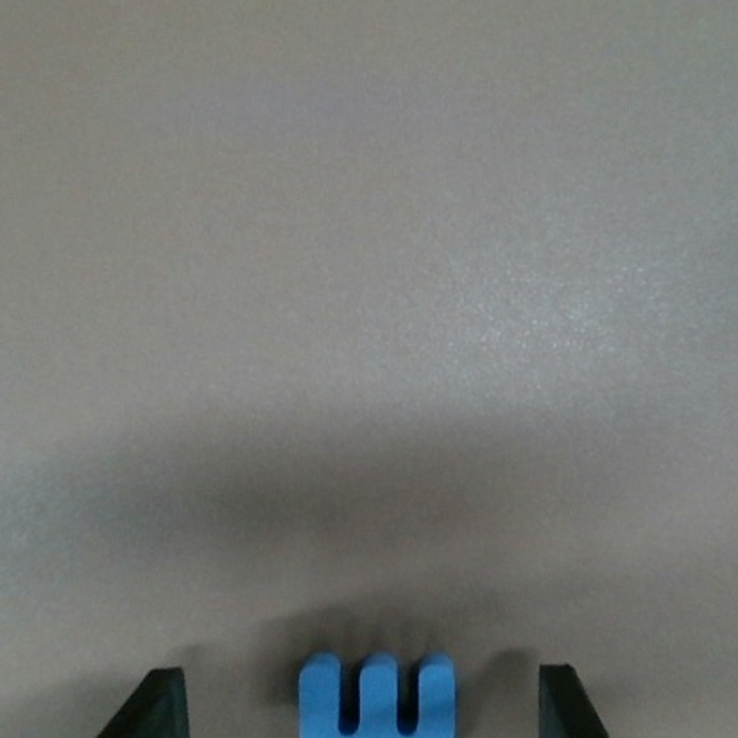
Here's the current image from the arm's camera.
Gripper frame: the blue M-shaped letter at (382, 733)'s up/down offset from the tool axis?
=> Measured in the wrist cam image, the blue M-shaped letter at (382, 733)'s vertical distance from the end effector's aim line is 0.4 in down.
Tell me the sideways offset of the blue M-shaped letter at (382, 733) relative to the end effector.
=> Centering the tool tip on the blue M-shaped letter at (382, 733) calls for a sideways translation of 0.2 in to the right.
